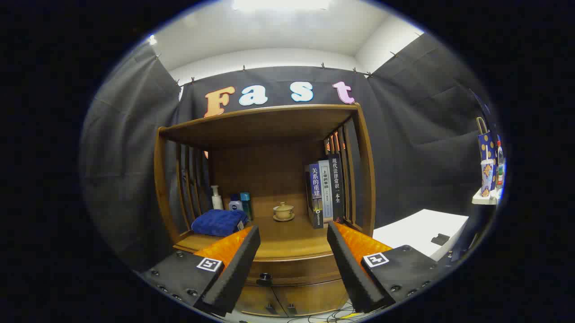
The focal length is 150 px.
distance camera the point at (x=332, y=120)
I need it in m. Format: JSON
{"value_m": 0.438}
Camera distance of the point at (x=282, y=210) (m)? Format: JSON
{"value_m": 0.570}
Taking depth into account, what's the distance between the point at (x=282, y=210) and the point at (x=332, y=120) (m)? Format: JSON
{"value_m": 0.429}
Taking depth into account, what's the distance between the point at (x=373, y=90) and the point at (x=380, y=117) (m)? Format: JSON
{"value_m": 0.364}
